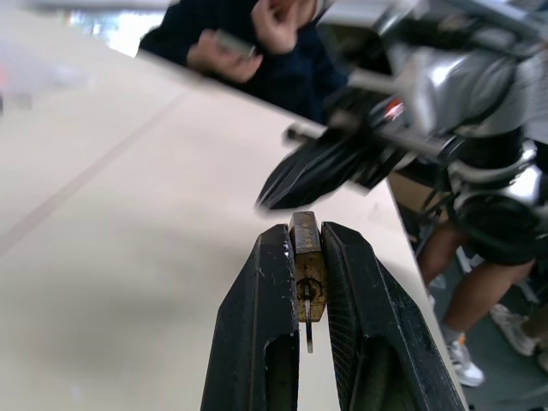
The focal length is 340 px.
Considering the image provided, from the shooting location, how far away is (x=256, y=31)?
0.640 m

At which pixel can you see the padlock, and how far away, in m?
(306, 265), 0.087 m

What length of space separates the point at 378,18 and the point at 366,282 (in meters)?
0.127

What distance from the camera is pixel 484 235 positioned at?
31.0 centimetres

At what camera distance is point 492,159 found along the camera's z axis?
26.9cm

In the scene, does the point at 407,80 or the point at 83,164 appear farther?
the point at 83,164

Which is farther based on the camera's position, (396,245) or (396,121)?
(396,245)

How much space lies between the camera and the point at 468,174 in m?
0.285

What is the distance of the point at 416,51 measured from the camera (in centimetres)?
16.2

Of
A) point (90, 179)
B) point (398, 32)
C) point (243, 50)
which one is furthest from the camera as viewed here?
point (243, 50)

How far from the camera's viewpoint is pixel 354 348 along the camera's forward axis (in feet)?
0.200

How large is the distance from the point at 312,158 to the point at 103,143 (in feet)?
0.919

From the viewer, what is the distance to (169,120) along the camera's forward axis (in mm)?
463

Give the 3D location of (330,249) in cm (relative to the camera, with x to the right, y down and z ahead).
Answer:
(1.4, 1.0, 8.5)

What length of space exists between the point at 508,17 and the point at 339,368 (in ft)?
0.645

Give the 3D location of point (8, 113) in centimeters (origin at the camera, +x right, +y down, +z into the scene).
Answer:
(-27.2, -9.8, 34.0)

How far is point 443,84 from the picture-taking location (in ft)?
0.587

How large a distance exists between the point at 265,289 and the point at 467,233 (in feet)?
1.033
